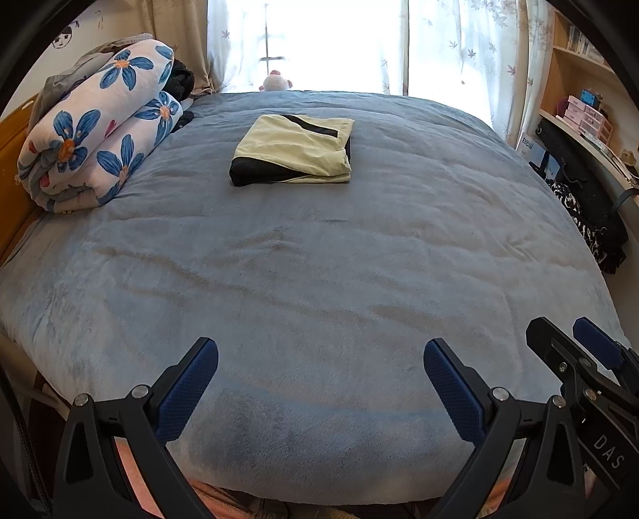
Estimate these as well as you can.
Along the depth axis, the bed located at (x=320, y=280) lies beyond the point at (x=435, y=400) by 11 centimetres.
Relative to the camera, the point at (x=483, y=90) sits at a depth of 86 centimetres.
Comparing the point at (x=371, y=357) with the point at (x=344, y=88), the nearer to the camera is the point at (x=371, y=357).
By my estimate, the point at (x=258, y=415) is 22 centimetres from the camera.
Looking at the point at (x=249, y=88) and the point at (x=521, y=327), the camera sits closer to the point at (x=521, y=327).
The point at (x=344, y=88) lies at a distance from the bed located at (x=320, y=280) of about 130 centimetres.
